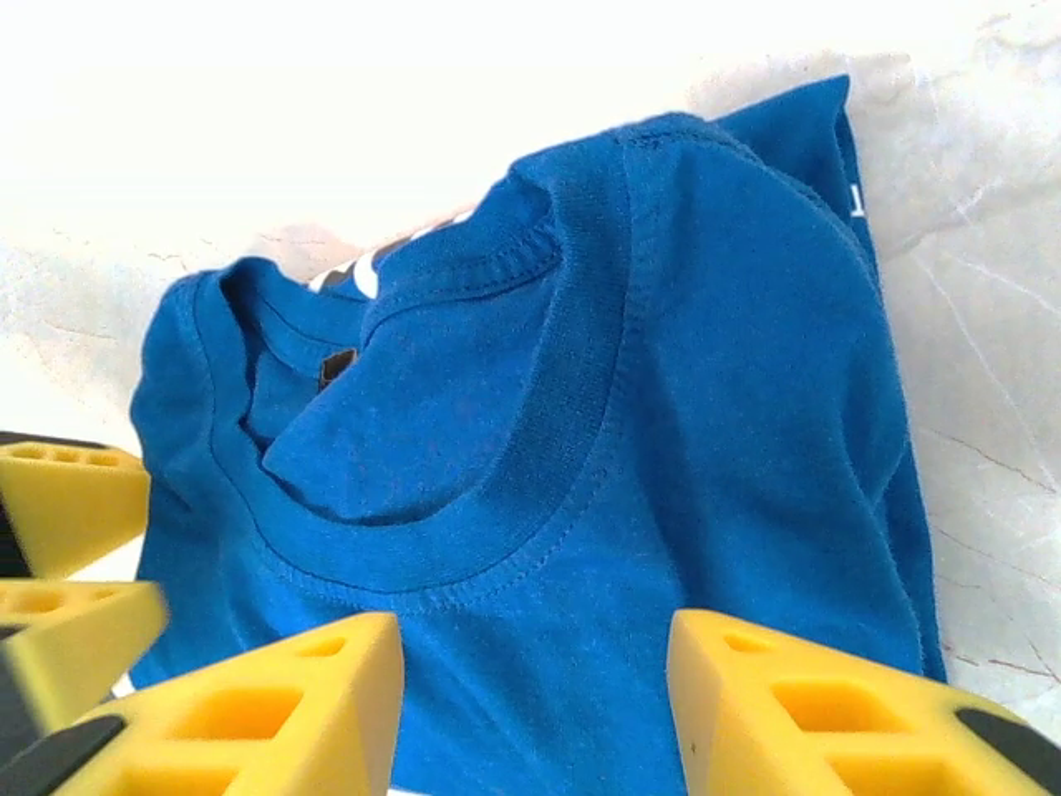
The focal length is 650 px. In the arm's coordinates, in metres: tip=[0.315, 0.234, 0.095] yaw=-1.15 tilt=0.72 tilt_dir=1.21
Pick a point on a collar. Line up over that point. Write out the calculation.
Collar: at (498, 498)
Where the gripper would land: (629, 590)
Gap right in the image: about -0.023 m
Gap up in the image: about 0.017 m
Image right, in the arm's axes = (cos(yaw), sin(yaw)) = (cos(-1.15), sin(-1.15)) = (0.408, -0.913)
Image up, in the arm's axes = (-sin(yaw), cos(yaw)) = (0.913, 0.408)
Move = gap right * image right + gap up * image up = -0.023 * (0.408, -0.913) + 0.017 * (0.913, 0.408) = (0.006, 0.028) m
Target = tip + move = (0.315, 0.234) + (0.006, 0.028) = (0.321, 0.262) m
Length of the move = sqrt(0.006^2 + 0.028^2) = 0.029 m
Lined up before moving (within 0.02 m)? 0.029 >= 0.02, so no
